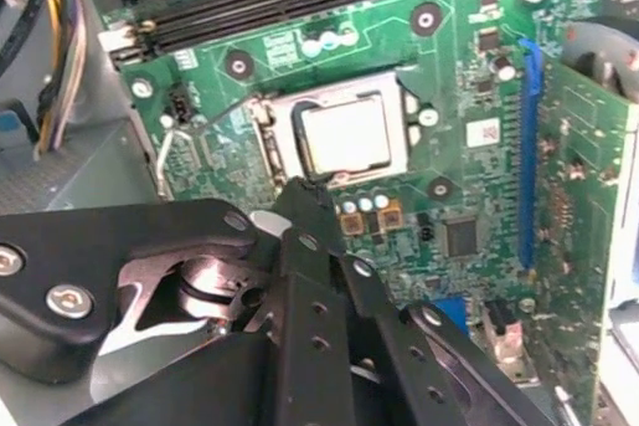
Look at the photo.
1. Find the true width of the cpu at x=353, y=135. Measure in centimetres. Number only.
3.5
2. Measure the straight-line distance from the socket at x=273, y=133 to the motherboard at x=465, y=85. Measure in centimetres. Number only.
8.2
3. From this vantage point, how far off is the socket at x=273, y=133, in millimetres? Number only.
213
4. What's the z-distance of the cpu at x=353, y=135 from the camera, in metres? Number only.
0.211
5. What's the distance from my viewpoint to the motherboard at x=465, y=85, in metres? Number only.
0.201
